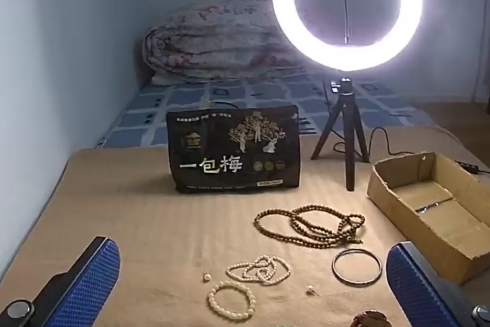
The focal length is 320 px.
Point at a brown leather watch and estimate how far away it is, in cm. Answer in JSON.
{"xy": [369, 319], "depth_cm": 31.6}
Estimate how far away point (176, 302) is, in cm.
35.0
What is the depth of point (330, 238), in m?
0.444
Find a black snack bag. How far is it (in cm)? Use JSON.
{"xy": [220, 149], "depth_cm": 54.9}
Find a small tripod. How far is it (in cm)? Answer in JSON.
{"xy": [346, 104], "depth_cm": 57.0}
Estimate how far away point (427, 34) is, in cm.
181.2
